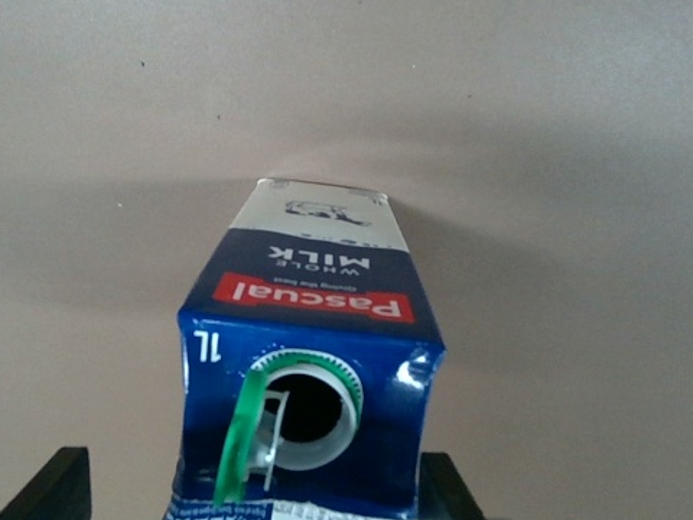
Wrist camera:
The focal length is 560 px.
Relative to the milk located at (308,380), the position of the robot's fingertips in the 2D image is lower.
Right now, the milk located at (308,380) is 1.6in from the gripper tips.
